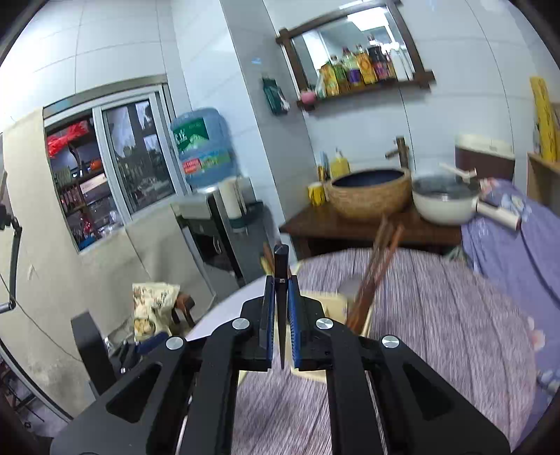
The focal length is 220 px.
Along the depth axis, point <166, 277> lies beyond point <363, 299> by 835 millimeters.
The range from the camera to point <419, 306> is 364 millimeters.
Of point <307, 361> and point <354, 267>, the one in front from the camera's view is point <307, 361>.
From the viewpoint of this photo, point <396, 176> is 864 millimeters away.
